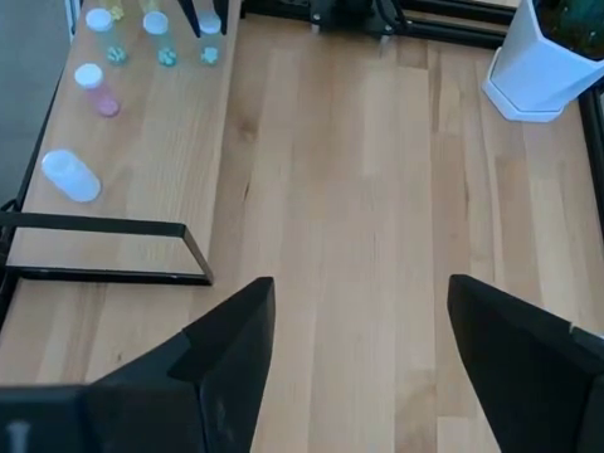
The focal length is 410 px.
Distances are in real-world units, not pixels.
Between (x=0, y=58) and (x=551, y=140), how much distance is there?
1844 mm

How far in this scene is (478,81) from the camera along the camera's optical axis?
1.972ft

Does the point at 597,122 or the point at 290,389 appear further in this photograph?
the point at 597,122

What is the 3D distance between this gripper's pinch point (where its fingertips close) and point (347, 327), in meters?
0.375

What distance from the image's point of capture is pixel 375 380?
1.479 feet

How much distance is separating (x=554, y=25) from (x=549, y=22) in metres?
0.010

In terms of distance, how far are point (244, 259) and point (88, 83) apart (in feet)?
0.814

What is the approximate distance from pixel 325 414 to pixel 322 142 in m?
0.335

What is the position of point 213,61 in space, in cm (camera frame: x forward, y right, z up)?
(51.7, -11.2, 21.0)

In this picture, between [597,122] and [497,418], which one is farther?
[597,122]

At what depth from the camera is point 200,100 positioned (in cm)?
50.2

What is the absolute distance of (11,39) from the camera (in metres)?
1.578

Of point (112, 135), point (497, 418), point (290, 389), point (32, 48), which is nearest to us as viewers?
point (497, 418)

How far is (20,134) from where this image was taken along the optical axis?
1.453 m

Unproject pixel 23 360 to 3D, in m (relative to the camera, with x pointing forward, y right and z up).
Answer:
(0.436, -0.289, -0.139)

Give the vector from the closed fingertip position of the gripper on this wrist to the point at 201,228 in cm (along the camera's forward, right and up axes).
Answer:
(33.9, -12.5, 1.6)

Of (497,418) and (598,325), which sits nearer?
(497,418)

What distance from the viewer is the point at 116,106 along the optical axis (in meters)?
0.481

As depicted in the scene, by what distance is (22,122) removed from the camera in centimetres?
146.8

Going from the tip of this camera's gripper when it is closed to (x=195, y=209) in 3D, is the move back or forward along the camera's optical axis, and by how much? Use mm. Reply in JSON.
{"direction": "forward", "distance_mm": 346}

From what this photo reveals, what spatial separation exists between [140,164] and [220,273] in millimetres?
154

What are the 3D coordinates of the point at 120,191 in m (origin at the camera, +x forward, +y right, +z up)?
(0.455, -0.199, 0.038)

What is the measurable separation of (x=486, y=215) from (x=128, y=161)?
17.70 inches

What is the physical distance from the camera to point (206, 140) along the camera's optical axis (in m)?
0.484

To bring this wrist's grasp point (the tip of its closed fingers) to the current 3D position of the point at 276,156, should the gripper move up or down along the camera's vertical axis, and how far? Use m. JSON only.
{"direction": "up", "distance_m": 0.109}

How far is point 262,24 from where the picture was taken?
60.7 cm

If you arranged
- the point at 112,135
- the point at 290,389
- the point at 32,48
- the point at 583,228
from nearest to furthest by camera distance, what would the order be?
the point at 290,389, the point at 112,135, the point at 583,228, the point at 32,48
